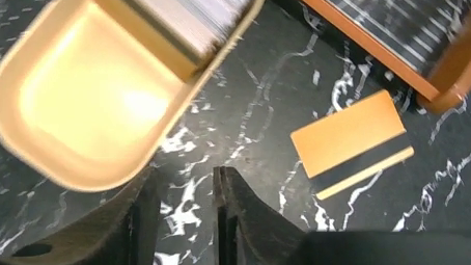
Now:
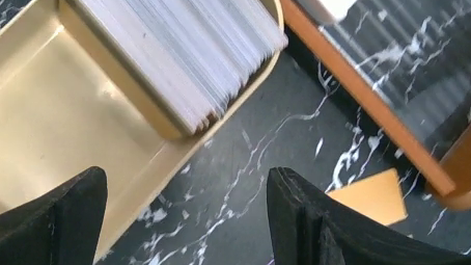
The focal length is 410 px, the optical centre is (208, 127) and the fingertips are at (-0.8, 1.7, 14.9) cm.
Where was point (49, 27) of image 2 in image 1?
[85, 6]
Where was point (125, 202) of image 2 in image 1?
[156, 130]
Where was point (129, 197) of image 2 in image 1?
[159, 127]
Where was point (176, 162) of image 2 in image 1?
[193, 89]
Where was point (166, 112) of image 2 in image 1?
[180, 47]
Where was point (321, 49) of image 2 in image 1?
out of view
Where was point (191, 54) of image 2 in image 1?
out of view
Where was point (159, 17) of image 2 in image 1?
out of view
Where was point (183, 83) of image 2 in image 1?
[189, 19]
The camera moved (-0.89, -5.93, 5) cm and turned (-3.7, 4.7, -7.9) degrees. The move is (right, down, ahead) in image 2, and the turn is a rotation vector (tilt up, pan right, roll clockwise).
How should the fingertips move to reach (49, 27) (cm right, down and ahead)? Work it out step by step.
Same point in image 1: (85, 6)
Lens distortion: small
Corrected for the turn = (85, 6) rotated by (3.7, -4.7, 7.9) degrees = (65, -46)
Parallax in y = -46 - 27 = -73 px
Pixels from centre = -46 - 127 = -173 px
Depth = (focal length * move down - pixels from centre * move ahead) / parallax = (410 * (-5.93) - (-173) * 5) / (-73) = (-2431.3 - (-865)) / (-73) = -1566.3 / (-73) = 21.5 cm
Right of the camera = (x - centre x) * depth / focal length = (49 - 208) * 21.5 / 410 = -8.3 cm
Down from the camera = (y - centre y) * depth / focal length = (27 - 127) * 21.5 / 410 = -5.2 cm
Offset = (right, down, depth) - fingertips = (-8.3, -5.2, 21.5) - (-0.8, 1.7, 14.9) = (-7.5, -6.9, 6.6) cm
Between the fingers? no
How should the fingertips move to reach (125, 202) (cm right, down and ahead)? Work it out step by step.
Same point in image 1: (156, 130)
Lens distortion: small
Corrected for the turn = (156, 130) rotated by (3.7, -4.7, 7.9) degrees = (123, 94)
Parallax in y = 94 - 202 = -108 px
Pixels from centre = 94 - 127 = -33 px
Depth = (focal length * move down - pixels from centre * move ahead) / parallax = (410 * (-5.93) - (-33) * 5) / (-108) = (-2431.3 - (-165)) / (-108) = -2266.3 / (-108) = 21.0 cm
Right of the camera = (x - centre x) * depth / focal length = (125 - 208) * 21.0 / 410 = -4.3 cm
Down from the camera = (y - centre y) * depth / focal length = (202 - 127) * 21.0 / 410 = 3.8 cm
Offset = (right, down, depth) - fingertips = (-4.3, 3.8, 21.0) - (-0.8, 1.7, 14.9) = (-3.5, 2.1, 6.1) cm
Between the fingers? no
